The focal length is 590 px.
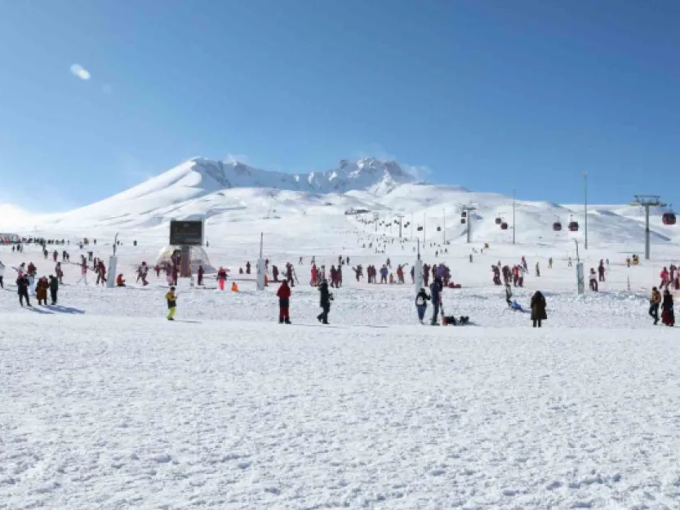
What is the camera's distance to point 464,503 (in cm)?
409

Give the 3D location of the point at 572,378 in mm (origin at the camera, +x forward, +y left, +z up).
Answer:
(8549, -3447, -1827)

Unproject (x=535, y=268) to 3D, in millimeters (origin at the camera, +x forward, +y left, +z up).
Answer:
(48704, -16415, -1106)

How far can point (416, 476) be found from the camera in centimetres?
456

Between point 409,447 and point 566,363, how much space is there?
571 centimetres

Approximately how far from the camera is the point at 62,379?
8008 millimetres

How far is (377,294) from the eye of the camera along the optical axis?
28.6 m

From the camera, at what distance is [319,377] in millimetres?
8488

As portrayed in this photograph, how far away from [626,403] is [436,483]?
12.0 ft

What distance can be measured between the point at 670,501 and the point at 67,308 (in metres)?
21.7

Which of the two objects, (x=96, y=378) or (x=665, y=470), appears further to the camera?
(x=96, y=378)

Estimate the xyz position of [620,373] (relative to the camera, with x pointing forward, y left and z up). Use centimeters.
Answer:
(895, -437, -184)

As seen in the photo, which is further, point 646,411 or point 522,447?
point 646,411

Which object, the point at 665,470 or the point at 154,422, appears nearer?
the point at 665,470

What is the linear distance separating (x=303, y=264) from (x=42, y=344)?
39.6 meters

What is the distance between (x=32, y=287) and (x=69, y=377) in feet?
77.8

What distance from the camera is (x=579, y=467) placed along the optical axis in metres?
4.75

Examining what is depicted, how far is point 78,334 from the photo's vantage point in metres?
12.7

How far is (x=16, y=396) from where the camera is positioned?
22.7 ft

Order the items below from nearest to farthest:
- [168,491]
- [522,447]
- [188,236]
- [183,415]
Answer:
[168,491] < [522,447] < [183,415] < [188,236]

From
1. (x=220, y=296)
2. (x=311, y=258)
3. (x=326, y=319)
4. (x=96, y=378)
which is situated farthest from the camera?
(x=311, y=258)

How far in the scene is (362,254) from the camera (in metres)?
59.0

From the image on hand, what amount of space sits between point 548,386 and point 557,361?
2389 millimetres
